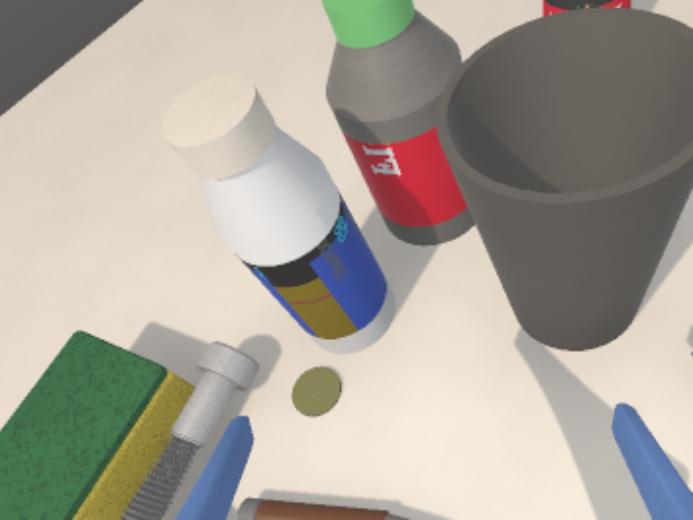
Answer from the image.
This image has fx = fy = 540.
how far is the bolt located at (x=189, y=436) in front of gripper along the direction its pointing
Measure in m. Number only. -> 0.093
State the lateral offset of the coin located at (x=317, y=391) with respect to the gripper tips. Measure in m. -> left by 0.045
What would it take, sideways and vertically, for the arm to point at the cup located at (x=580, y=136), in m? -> right by 0.055 and up by 0.028
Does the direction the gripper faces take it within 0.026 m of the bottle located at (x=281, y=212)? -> No
